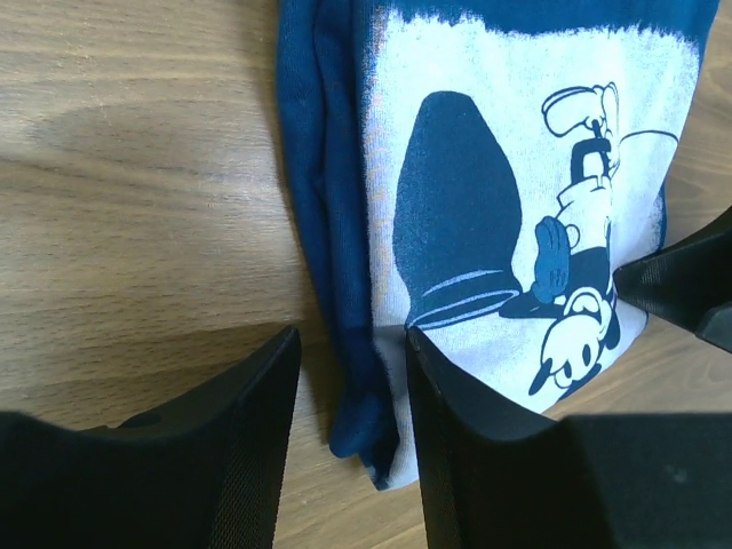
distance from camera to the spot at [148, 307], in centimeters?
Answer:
12.7
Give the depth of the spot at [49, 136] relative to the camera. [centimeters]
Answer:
10.9
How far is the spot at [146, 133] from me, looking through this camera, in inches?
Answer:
4.7
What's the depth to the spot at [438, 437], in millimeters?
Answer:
69
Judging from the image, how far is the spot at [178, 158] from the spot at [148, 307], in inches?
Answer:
1.7
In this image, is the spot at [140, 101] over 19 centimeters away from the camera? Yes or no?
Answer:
no
